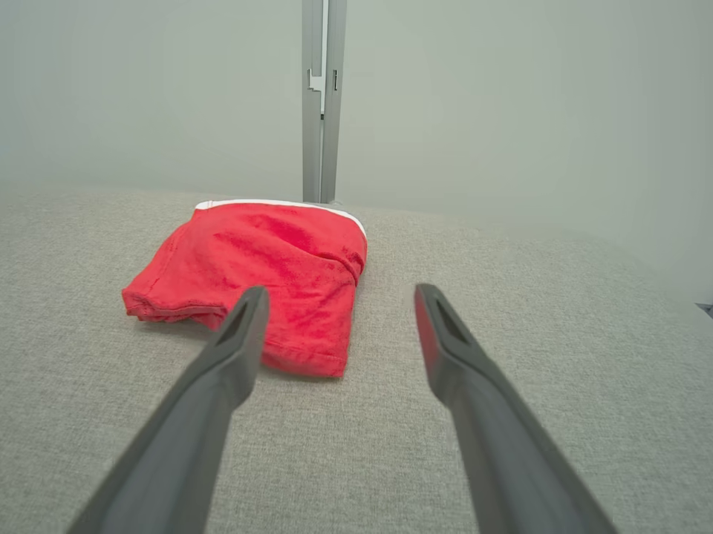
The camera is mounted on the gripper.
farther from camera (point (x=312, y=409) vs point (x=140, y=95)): point (x=140, y=95)
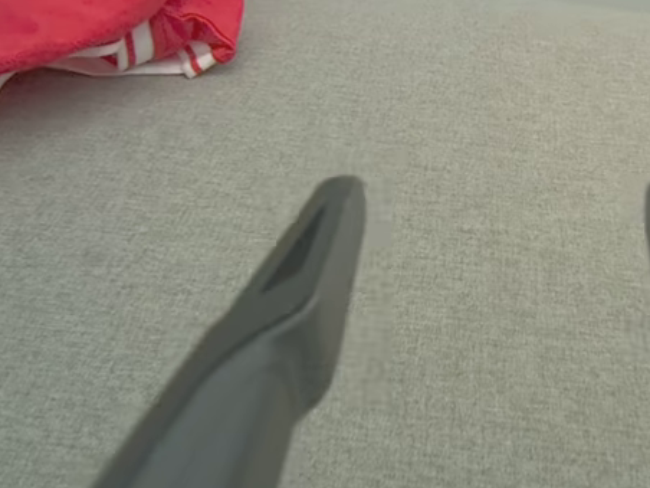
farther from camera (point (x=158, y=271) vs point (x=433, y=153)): point (x=433, y=153)
